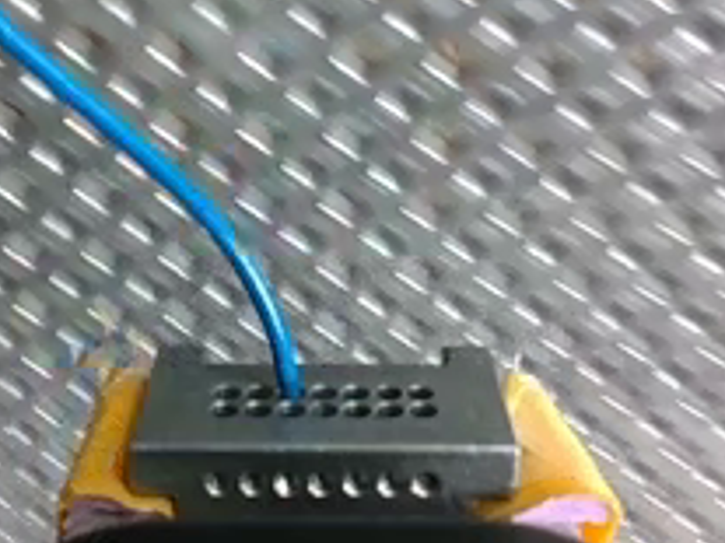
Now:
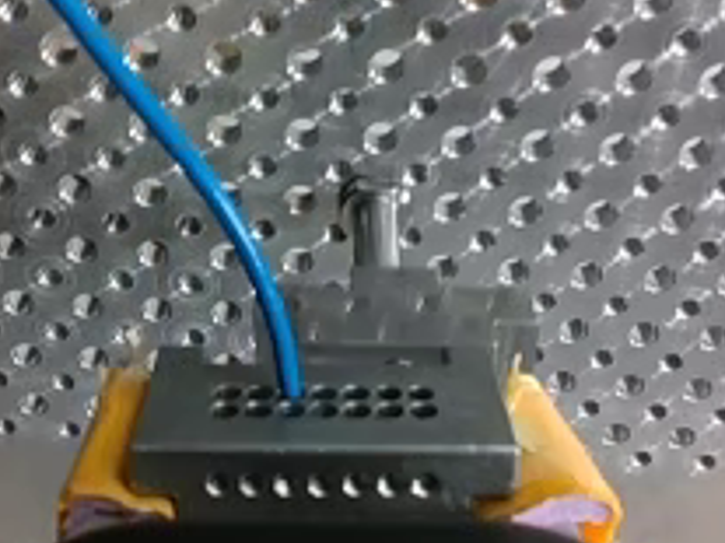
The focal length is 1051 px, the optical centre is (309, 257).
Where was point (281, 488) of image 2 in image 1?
moved
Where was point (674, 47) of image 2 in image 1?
hidden
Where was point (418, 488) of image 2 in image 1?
moved
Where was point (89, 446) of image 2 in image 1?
on the gripper
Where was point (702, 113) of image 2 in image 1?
out of view
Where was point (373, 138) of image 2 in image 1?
out of view
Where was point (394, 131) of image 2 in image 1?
out of view
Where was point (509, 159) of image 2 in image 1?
out of view
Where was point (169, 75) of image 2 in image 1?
hidden
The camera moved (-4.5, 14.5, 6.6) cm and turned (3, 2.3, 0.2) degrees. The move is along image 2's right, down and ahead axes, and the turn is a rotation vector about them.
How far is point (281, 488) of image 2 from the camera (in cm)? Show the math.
Same point in image 1: it moved, so can't triangulate
Depth by eye ≈ 11.4 cm
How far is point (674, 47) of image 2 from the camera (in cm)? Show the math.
Same point in image 1: hidden, so can't triangulate
Depth by eye ≈ 25.5 cm
